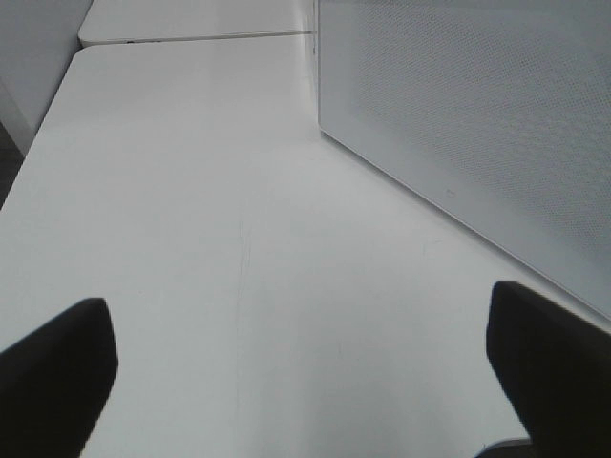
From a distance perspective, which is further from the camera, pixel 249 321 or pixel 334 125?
pixel 334 125

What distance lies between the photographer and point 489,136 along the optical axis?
371 mm

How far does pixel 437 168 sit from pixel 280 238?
16.2 cm

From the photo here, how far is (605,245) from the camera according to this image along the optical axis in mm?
345

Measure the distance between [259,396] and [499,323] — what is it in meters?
0.280

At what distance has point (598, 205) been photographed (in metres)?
0.332

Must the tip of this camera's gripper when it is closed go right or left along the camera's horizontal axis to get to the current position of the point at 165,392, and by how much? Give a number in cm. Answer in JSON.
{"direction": "left", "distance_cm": 10.6}

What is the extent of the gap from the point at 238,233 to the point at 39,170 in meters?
0.257

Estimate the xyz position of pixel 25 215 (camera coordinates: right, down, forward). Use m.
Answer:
(-0.290, 0.007, 0.495)

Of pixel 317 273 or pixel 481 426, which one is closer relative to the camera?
pixel 481 426

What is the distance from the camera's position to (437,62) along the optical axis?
371 millimetres

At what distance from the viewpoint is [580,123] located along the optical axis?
30.9 centimetres

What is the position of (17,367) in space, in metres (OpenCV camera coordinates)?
(-0.051, 0.029, 0.086)

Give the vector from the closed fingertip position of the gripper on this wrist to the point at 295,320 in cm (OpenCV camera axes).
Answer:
(-0.7, 6.3, 27.6)

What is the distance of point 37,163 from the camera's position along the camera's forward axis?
21.56 inches

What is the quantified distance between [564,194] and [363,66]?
20.3 centimetres

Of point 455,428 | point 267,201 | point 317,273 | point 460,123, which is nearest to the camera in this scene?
point 455,428

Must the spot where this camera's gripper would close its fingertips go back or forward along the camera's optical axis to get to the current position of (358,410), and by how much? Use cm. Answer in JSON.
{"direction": "forward", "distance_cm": 22.6}

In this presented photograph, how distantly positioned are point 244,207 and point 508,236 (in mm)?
251

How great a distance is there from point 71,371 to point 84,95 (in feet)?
2.007

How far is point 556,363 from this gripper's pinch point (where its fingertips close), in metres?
0.057

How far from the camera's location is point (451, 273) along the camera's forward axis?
41.9 centimetres

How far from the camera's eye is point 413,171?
0.462 metres

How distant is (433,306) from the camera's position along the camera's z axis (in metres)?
0.399

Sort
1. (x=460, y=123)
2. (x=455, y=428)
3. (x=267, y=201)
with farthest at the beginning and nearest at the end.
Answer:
(x=267, y=201)
(x=460, y=123)
(x=455, y=428)

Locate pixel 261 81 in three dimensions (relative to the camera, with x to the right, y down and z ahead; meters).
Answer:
(-0.057, -0.169, 0.628)

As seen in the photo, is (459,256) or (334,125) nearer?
(459,256)
